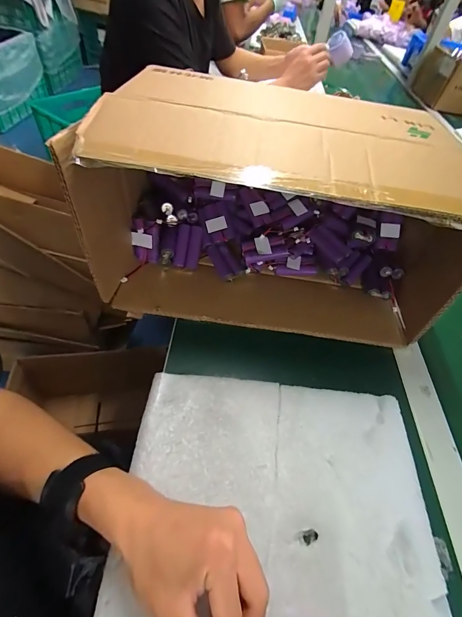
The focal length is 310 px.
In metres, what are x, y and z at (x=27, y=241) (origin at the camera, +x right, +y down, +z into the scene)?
(-0.440, -0.147, 0.703)

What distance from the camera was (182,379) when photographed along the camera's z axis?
36.8 cm

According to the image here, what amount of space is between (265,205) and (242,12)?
1252 millimetres

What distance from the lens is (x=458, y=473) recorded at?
0.333m

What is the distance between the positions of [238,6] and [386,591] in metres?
1.692

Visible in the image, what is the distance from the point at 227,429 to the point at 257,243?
25.2cm

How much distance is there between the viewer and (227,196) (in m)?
0.480

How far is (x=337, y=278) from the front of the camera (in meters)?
0.476

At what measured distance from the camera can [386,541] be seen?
0.287 metres

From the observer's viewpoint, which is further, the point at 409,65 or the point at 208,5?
the point at 409,65

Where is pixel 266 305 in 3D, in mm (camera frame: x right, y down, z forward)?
(52, -6, 440)

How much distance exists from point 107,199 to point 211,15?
859 mm

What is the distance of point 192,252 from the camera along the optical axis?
466 millimetres

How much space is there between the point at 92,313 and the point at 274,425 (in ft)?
2.141

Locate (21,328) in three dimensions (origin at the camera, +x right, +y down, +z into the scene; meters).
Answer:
(-0.555, 0.051, 0.880)

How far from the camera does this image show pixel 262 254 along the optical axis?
45.0cm

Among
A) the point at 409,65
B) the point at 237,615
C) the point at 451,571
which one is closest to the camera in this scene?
the point at 237,615

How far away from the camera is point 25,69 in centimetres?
188.0

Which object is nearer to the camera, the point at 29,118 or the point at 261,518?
the point at 261,518

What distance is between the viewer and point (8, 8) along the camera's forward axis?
189.0 centimetres

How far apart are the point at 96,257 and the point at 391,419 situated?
0.388 meters

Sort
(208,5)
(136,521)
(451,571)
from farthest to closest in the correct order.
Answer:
1. (208,5)
2. (451,571)
3. (136,521)
